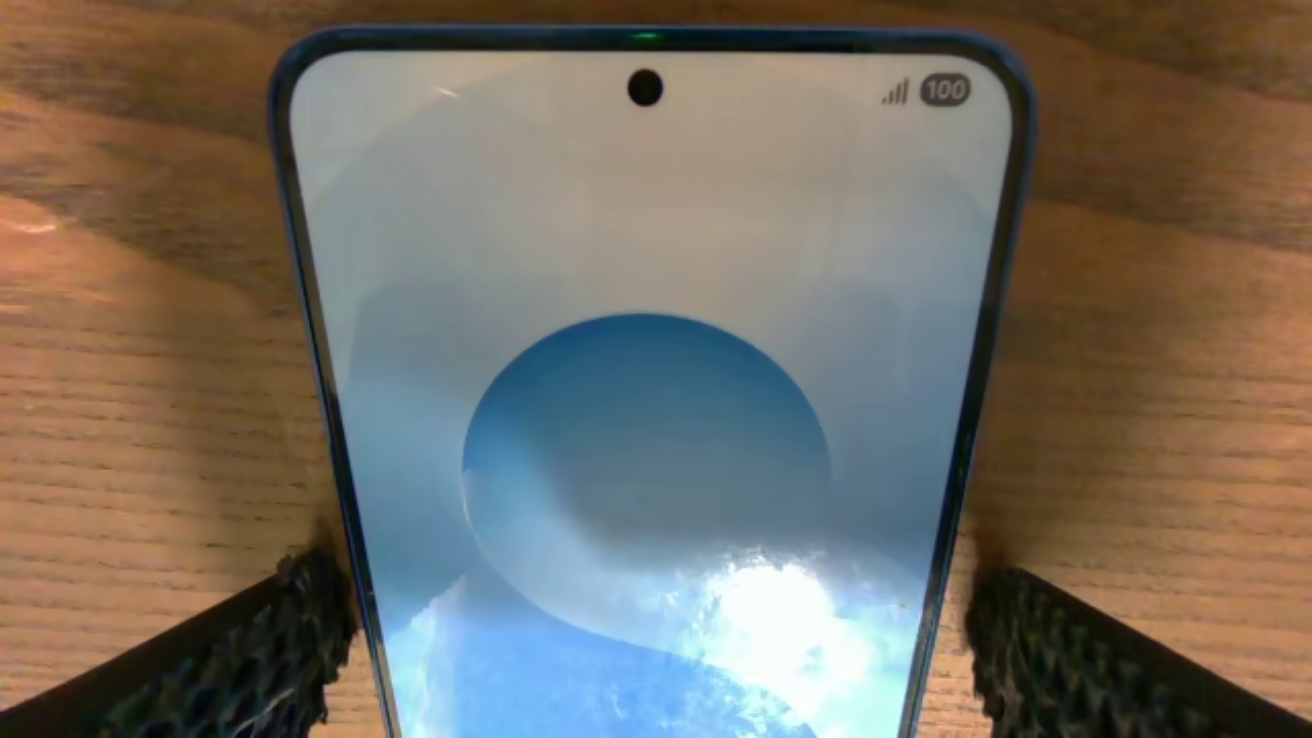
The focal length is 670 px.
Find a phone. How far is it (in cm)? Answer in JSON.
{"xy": [652, 232], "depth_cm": 6.8}
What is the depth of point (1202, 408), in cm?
8.4
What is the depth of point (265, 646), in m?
0.081
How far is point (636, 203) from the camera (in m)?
0.067
